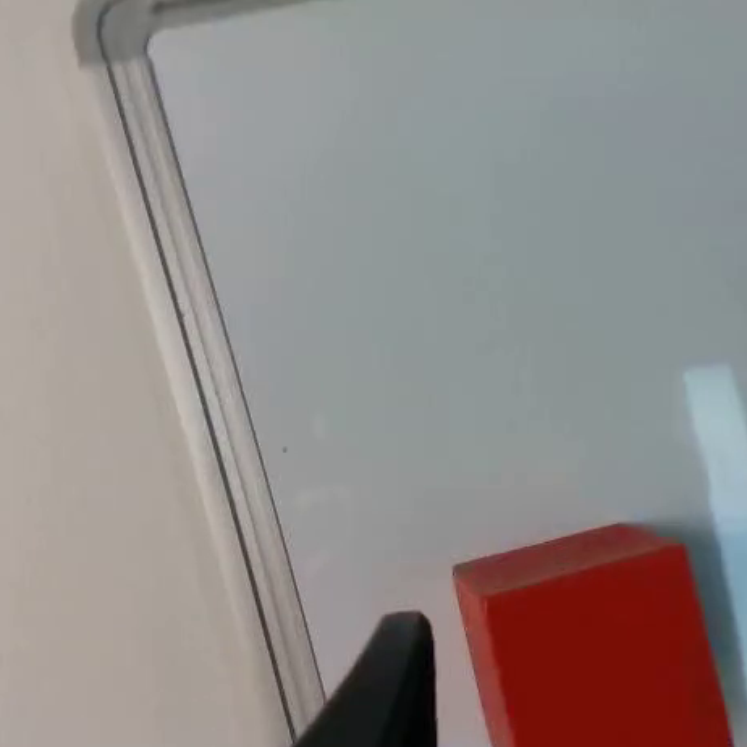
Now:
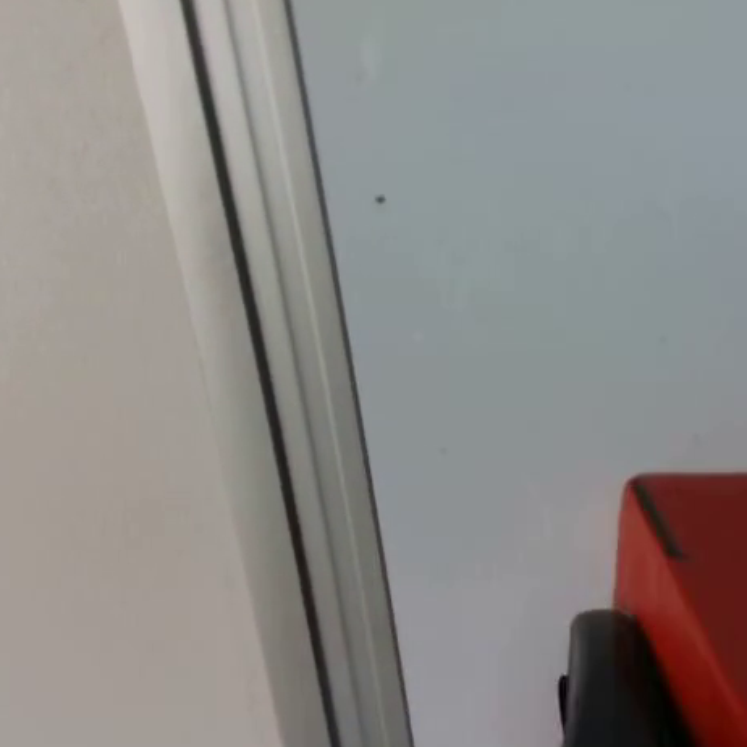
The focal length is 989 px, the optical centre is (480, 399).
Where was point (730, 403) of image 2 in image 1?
[473, 520]
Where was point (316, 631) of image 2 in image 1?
[276, 677]
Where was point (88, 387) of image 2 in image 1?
[150, 557]
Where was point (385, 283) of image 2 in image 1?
[293, 483]
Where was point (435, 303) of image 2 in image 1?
[319, 489]
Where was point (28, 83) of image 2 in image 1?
[120, 415]
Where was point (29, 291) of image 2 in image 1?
[121, 512]
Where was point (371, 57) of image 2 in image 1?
[276, 383]
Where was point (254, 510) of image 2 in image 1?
[237, 611]
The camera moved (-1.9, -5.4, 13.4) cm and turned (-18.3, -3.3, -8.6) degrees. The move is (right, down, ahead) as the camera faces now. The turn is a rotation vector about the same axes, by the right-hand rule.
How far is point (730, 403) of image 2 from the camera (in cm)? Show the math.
Match in image 1: (473, 520)
Lens distortion: small
Corrected for the turn = (473, 520) rotated by (18.3, 3.3, 8.6) degrees = (536, 204)
Parallax in y = 204 - 403 = -199 px
Pixels from centre = 204 - 399 = -195 px
Depth = (focal length * move down - pixels from centre * move ahead) / parallax = (989 * (-5.4) - (-195) * 13.4) / (-199) = (-5340.6 - (-2613)) / (-199) = -2727.6 / (-199) = 13.7 cm
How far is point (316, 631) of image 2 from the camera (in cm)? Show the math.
Match in image 1: (276, 677)
Lens distortion: small
Corrected for the turn = (276, 677) rotated by (18.3, 3.3, 8.6) degrees = (326, 326)
Parallax in y = 326 - 631 = -305 px
Pixels from centre = 326 - 399 = -73 px
Depth = (focal length * move down - pixels from centre * move ahead) / parallax = (989 * (-5.4) - (-73) * 13.4) / (-305) = (-5340.6 - (-978.2)) / (-305) = -4362.4 / (-305) = 14.3 cm
